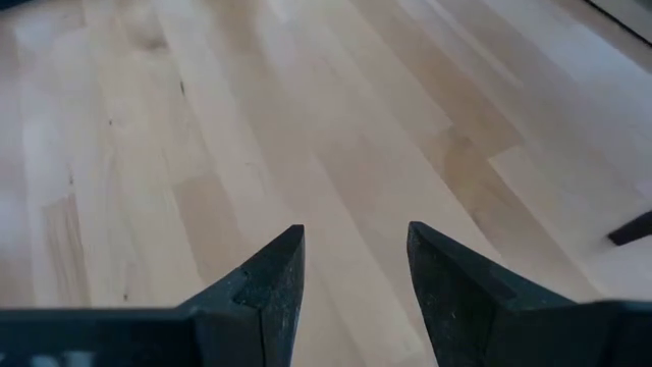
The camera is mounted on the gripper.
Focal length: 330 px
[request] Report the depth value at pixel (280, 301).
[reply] 6.8 cm
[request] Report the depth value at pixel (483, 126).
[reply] 33.4 cm
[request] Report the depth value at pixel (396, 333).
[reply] 25.7 cm
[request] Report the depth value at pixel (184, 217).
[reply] 31.5 cm
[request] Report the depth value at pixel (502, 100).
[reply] 34.6 cm
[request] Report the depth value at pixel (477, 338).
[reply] 6.8 cm
